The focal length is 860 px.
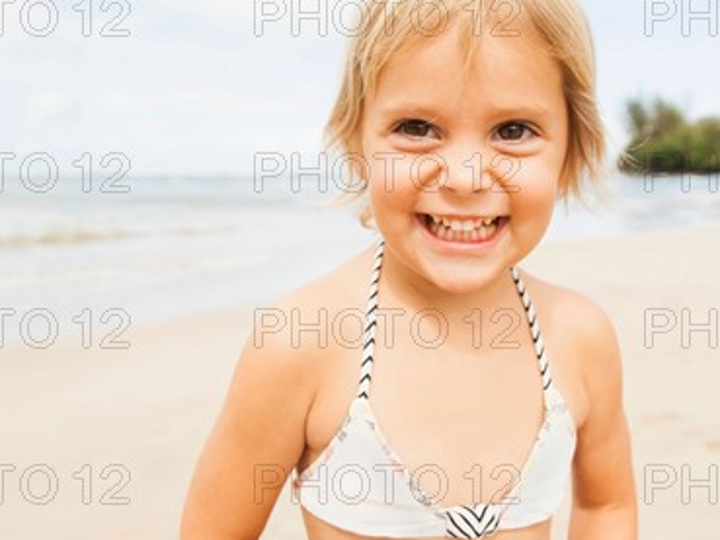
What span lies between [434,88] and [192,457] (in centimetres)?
322

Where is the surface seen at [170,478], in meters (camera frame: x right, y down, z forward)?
(-0.84, 0.93, 4.02)

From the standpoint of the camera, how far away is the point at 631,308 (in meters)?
7.34

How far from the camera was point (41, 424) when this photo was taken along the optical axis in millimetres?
4766

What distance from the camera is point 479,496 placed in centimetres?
153

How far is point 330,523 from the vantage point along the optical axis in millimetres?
1559

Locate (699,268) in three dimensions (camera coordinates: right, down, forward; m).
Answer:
(3.92, -0.02, 9.63)

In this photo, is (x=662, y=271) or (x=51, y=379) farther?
(x=662, y=271)

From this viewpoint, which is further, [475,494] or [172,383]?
[172,383]

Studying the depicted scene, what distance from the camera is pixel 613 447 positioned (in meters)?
1.72

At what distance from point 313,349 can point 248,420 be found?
0.16 m

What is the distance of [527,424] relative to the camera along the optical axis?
5.17 ft

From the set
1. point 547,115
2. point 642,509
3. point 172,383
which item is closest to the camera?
point 547,115

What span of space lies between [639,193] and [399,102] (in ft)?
93.2

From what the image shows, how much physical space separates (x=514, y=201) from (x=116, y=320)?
20.5 feet

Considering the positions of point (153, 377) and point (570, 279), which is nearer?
point (153, 377)

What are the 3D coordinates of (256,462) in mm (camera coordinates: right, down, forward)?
(-174, 329, 1513)

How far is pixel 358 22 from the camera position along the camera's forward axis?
1520 millimetres

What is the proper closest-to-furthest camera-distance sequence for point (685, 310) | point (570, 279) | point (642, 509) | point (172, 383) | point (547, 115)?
point (547, 115)
point (642, 509)
point (172, 383)
point (685, 310)
point (570, 279)

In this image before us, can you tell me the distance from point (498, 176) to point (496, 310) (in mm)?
331

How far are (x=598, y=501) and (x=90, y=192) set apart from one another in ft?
74.4

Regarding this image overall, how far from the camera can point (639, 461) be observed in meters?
3.92

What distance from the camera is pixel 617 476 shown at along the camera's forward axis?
1737 millimetres
